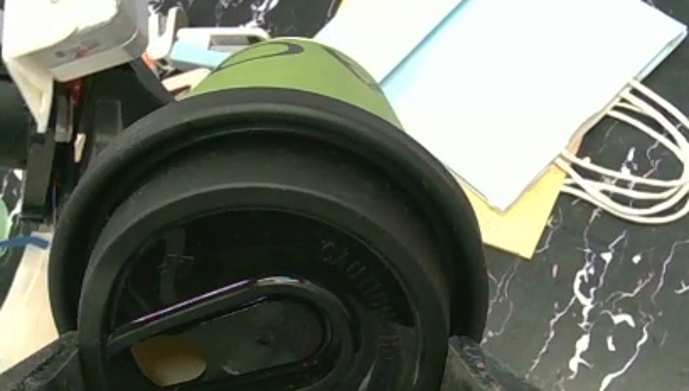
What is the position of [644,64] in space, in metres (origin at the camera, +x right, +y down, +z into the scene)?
(0.236, -0.102, 0.601)

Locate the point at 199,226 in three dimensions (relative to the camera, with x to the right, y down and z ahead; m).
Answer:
(-0.026, 0.006, 0.130)

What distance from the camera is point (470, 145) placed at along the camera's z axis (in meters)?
0.622

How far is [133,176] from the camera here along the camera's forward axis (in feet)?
0.441

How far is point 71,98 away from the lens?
29.9cm

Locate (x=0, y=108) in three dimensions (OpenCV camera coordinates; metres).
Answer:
(-0.148, -0.037, 0.310)

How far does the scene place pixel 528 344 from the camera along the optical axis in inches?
22.09

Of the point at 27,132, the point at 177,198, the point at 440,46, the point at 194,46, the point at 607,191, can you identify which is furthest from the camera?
the point at 194,46

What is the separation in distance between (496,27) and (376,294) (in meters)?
0.563

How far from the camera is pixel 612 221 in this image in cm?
57.7

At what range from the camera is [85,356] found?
132mm

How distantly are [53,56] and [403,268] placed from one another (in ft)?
0.640

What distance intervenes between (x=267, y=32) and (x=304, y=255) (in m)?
0.638

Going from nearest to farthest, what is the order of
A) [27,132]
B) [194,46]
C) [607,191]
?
[27,132] → [607,191] → [194,46]

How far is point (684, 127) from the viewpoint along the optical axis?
0.587 m

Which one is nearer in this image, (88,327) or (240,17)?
(88,327)

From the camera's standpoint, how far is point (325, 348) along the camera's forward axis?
138 mm

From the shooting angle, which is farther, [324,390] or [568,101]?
[568,101]

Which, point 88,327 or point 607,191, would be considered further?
point 607,191

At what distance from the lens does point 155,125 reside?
0.131m

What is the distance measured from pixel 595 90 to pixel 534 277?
159 millimetres

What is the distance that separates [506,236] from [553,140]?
0.085 meters
